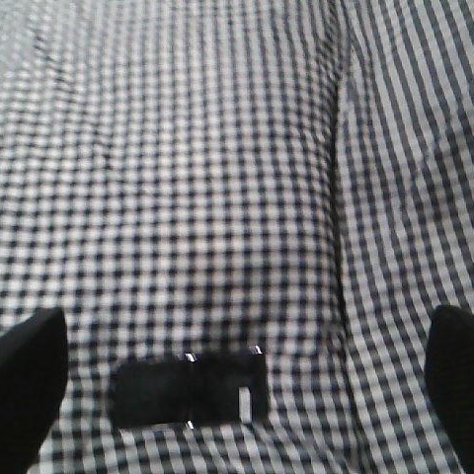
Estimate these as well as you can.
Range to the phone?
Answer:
about 20.3 in
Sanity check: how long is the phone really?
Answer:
about 6.5 in
